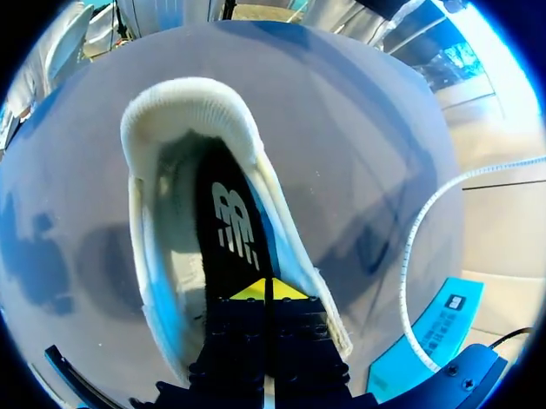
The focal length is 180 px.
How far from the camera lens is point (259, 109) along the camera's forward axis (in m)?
0.173

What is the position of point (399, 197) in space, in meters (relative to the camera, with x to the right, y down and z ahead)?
(0.191, -0.012, 0.231)

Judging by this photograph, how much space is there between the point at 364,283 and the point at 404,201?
143 mm

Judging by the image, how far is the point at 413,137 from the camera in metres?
0.264

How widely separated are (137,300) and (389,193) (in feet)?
1.082

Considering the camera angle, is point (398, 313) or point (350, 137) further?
point (398, 313)

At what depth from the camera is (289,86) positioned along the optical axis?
0.611 ft

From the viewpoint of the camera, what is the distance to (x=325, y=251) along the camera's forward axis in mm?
185

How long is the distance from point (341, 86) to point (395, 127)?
12.1cm

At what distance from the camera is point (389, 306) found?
21.9cm

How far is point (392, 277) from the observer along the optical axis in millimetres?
221

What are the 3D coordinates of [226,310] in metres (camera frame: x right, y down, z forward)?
(-0.020, 0.046, 0.068)

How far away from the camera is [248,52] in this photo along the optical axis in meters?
0.174

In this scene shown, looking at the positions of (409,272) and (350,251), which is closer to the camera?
(350,251)

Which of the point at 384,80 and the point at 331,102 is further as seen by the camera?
the point at 384,80

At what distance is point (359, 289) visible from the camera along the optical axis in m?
0.199

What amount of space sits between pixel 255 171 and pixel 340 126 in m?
0.179
